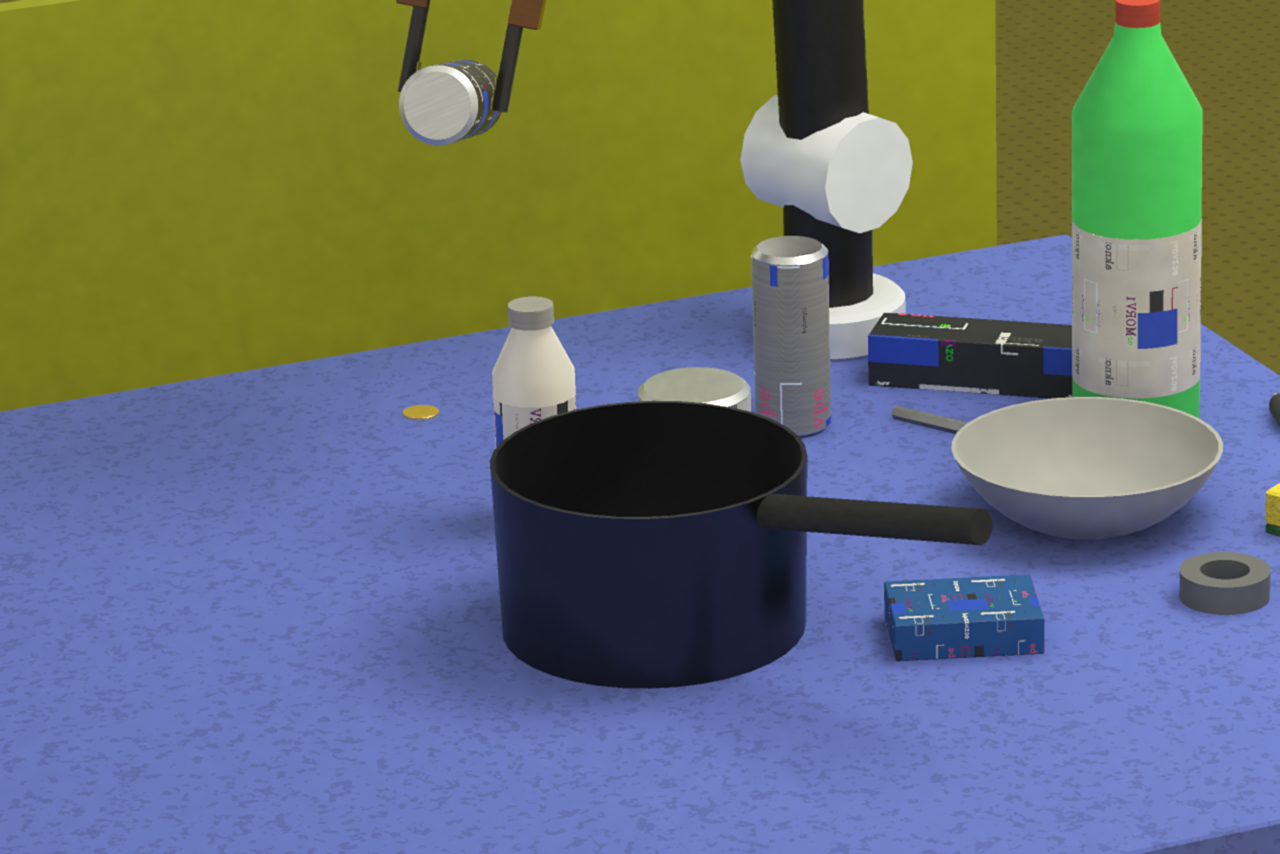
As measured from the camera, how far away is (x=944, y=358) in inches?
138.29

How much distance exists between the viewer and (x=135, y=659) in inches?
123.24

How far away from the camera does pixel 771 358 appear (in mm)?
3424

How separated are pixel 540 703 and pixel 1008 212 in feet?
11.271

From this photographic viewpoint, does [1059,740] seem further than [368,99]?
No

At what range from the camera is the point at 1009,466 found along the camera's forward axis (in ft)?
10.940

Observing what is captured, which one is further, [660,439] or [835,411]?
[835,411]

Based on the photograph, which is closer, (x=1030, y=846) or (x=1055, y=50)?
(x=1030, y=846)

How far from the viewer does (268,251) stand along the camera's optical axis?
147.54 inches

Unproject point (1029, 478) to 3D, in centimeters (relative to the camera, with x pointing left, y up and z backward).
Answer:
(-26.3, -3.5, -333.6)

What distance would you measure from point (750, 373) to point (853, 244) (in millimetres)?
120

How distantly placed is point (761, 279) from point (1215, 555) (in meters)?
0.409

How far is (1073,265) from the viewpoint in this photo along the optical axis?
3.393 metres

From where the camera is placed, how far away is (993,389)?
3511mm

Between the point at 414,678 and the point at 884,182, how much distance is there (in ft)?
2.162

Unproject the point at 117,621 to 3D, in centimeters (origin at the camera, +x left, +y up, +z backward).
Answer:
(33.7, -12.5, -318.7)

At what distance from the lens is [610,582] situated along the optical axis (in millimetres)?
3039
